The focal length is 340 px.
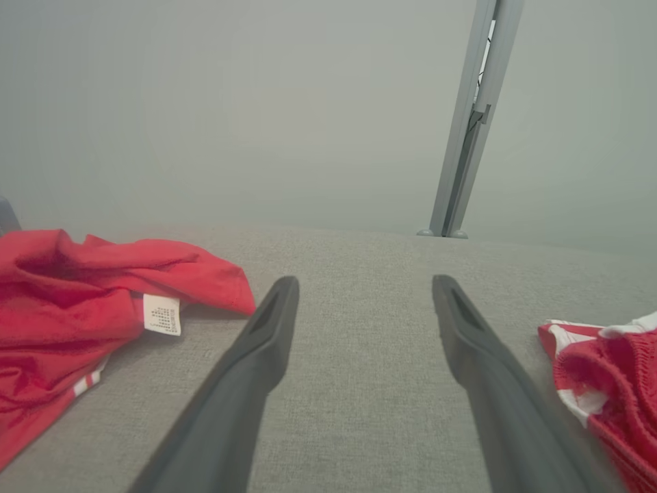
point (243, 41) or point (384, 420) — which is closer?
point (384, 420)

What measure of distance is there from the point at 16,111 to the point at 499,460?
0.952m

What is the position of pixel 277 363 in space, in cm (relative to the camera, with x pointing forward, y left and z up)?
(8.4, 1.2, -2.9)

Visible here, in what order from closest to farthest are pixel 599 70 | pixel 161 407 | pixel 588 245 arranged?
pixel 161 407 → pixel 599 70 → pixel 588 245

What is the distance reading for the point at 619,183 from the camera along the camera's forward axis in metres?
0.619

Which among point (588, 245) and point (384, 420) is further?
point (588, 245)

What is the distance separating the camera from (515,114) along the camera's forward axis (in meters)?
0.596

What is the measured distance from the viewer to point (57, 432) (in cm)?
20.4

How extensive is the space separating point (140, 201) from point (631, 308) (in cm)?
86.5

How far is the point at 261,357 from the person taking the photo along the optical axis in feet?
0.256

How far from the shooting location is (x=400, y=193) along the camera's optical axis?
27.31 inches

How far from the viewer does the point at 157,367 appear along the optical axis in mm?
241

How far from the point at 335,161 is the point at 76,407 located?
0.558m

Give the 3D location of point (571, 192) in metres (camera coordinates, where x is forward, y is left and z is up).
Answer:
(0.646, -0.506, 0.116)

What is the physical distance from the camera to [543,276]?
13.62 inches

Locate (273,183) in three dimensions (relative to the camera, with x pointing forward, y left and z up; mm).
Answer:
(716, 111, 128)

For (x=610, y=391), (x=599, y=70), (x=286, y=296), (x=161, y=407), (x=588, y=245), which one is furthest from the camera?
(x=588, y=245)

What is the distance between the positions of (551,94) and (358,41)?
1.168 ft

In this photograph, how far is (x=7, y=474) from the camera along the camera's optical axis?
0.184m

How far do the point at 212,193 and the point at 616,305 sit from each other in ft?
2.338

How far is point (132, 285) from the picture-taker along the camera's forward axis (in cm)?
25.4

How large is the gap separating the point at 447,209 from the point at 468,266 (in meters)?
0.377

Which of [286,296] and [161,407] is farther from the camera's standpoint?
[161,407]
